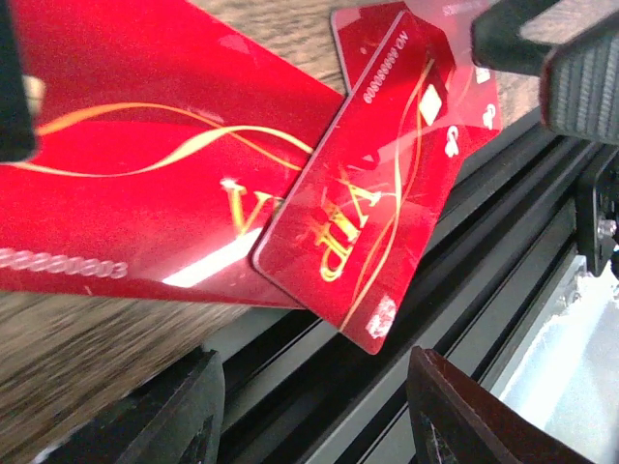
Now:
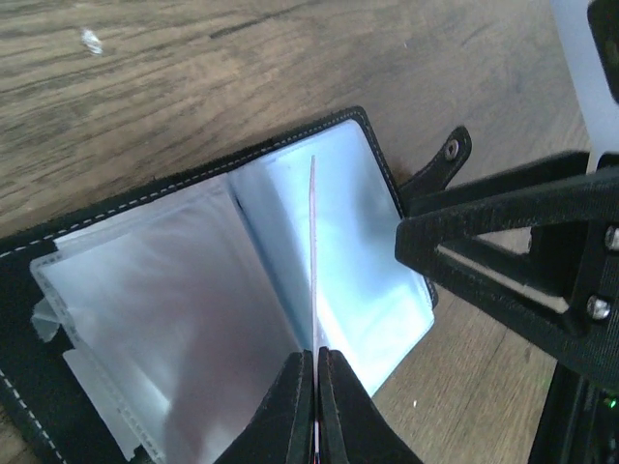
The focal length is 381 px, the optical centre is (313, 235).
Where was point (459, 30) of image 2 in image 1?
out of view
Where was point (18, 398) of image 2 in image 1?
out of view
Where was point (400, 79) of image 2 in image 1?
out of view
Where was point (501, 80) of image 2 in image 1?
out of view
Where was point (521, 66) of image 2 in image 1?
out of view
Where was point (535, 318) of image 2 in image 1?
moved
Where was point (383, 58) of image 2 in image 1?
out of view
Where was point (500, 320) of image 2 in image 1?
moved
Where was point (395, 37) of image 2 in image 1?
out of view
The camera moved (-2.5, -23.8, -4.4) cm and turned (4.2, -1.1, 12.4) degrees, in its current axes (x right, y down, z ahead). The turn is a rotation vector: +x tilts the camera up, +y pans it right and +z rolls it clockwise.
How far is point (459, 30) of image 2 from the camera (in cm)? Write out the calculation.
In image 1: out of view, so can't triangulate
Depth ≈ 25.4 cm
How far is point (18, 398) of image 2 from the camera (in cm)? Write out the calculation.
In image 1: out of view, so can't triangulate
Depth ≈ 8.6 cm
